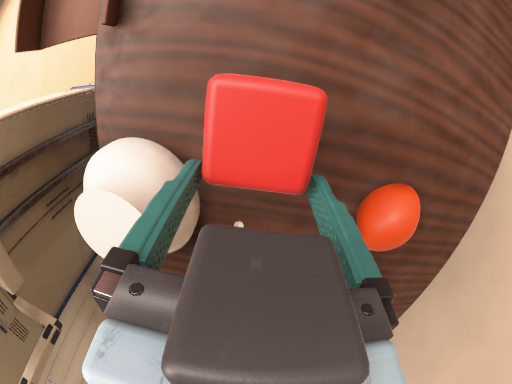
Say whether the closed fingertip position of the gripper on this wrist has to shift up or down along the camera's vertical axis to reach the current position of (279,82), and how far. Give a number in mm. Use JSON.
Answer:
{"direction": "up", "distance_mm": 48}

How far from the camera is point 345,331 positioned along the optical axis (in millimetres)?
30

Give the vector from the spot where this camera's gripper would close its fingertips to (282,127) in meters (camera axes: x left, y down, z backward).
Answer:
(-0.015, -0.025, 0.046)

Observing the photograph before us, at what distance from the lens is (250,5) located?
0.152 m

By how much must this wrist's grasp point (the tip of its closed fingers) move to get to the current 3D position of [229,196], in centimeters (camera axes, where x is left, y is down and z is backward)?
(2.9, 1.6, -7.9)

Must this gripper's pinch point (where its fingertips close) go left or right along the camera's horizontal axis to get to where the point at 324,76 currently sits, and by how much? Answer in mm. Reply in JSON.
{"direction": "right", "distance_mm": 62}

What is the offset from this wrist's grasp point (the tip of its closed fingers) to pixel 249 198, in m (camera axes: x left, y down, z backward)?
(0.007, 0.018, -0.079)

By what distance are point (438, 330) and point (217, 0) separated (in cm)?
82.3

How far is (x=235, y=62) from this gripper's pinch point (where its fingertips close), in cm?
10.6

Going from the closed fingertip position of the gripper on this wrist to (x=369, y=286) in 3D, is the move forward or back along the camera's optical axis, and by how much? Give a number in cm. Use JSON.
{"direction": "back", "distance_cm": 9.3}

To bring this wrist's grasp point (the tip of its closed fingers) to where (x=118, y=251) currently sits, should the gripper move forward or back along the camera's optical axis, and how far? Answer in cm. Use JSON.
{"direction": "back", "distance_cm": 9.6}

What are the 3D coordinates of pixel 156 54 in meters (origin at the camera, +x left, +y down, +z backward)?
(0.093, -0.129, -0.173)

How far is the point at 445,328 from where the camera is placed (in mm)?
387

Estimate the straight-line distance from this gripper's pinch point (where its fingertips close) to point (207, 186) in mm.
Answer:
90

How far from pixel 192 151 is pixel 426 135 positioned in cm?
25.9

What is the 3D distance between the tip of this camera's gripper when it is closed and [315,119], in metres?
0.066

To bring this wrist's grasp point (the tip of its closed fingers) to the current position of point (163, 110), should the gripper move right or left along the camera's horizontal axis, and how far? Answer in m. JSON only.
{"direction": "left", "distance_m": 0.090}

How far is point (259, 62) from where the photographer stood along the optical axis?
0.586 feet

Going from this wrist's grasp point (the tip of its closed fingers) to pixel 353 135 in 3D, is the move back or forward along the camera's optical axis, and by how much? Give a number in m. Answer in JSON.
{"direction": "forward", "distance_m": 0.041}
